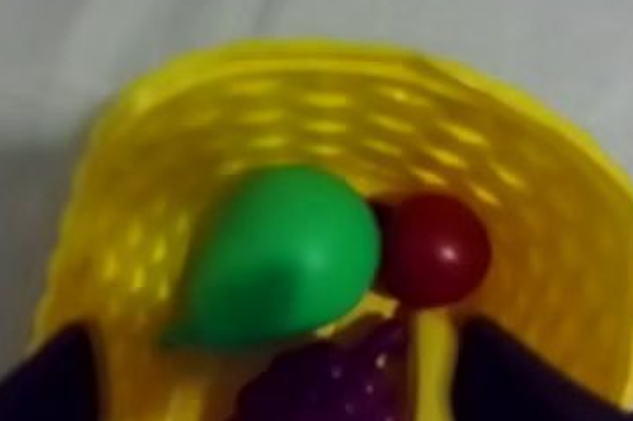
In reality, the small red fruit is 4.8 centimeters wide.
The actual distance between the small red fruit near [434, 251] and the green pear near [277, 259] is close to 6.6 centimeters.
